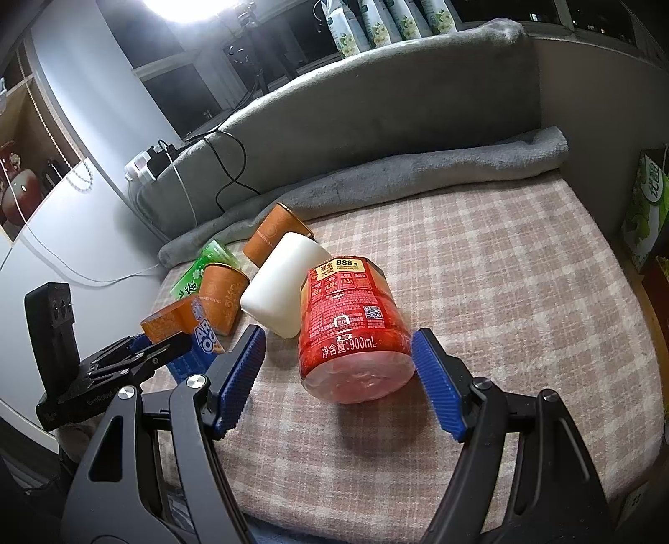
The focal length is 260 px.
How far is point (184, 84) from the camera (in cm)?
74.5
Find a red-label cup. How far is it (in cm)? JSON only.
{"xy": [356, 335], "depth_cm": 14.9}
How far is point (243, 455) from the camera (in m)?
0.197
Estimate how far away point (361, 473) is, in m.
0.154
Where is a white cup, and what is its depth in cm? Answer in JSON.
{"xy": [284, 289], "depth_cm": 24.2}
